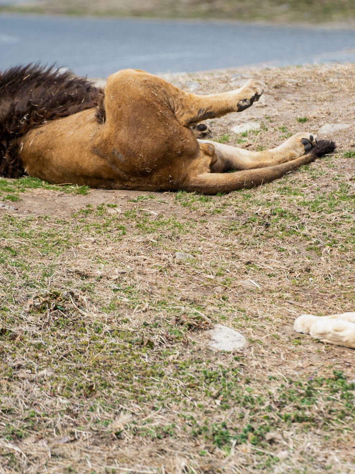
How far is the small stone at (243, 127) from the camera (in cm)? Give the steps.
Edge pixels: (230, 129), (260, 125)
True size ≈ 32.0 cm
Size in pixels = √((260 - 230)² + (129 - 125)²) = 30 px
Focal length ≈ 1270 px
Distance from the camera = focal length · true size / size in pixels = 1270 · 32.0 / 30 = 1354.7 cm
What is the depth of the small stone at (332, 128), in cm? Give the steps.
Edge pixels: (318, 132), (350, 124)
True size ≈ 33.7 cm
Size in pixels = √((350 - 318)² + (132 - 124)²) = 33 px
Distance from the camera = focal length · true size / size in pixels = 1270 · 33.7 / 33 = 1296.9 cm
